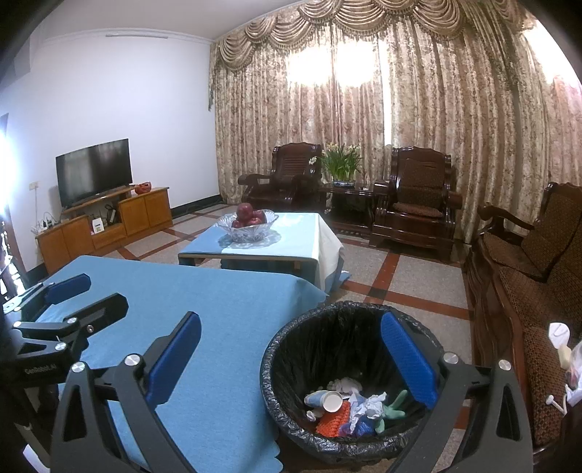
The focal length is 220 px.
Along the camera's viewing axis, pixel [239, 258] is 0.8 meters out.
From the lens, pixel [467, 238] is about 2.0 meters away.
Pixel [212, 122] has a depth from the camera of 3.6 meters.
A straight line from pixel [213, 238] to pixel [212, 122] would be 3.7 meters long.
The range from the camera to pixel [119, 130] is 2.1 meters.
